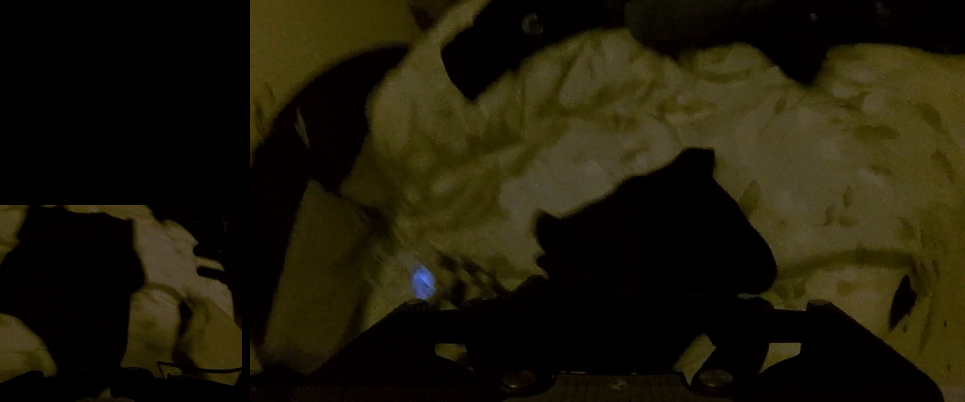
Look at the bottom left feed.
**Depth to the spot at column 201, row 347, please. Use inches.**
17.2 in

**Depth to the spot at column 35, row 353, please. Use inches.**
10.0 in

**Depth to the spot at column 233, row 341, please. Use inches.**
18.6 in

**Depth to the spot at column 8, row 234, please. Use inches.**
11.8 in

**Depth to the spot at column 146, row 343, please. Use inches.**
15.6 in

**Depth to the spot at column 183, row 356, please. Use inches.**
17.2 in

